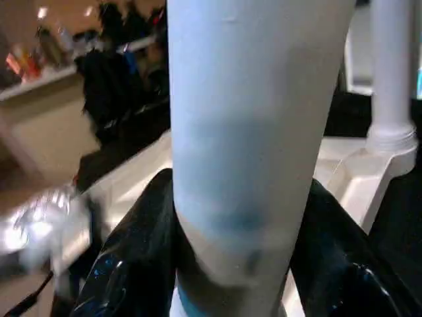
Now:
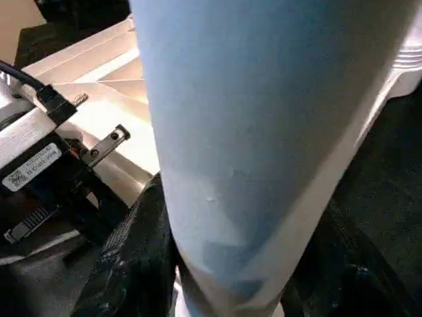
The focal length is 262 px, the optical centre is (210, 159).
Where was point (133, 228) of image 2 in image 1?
on the gripper
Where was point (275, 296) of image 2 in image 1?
on the gripper
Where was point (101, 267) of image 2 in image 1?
on the gripper
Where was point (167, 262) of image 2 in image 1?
on the gripper
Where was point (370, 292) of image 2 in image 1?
on the gripper
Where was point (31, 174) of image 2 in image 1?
hidden
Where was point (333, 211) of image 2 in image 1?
on the gripper
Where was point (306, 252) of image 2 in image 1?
on the gripper
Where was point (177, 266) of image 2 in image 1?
on the gripper
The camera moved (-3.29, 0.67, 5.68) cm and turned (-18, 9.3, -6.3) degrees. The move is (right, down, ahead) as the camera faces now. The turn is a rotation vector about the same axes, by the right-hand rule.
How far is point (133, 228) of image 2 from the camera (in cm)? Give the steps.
Same point in image 1: it moves with the camera, so can't triangulate
Depth ≈ 6.9 cm
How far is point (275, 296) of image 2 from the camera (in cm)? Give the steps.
Same point in image 1: it moves with the camera, so can't triangulate
Depth ≈ 8.3 cm
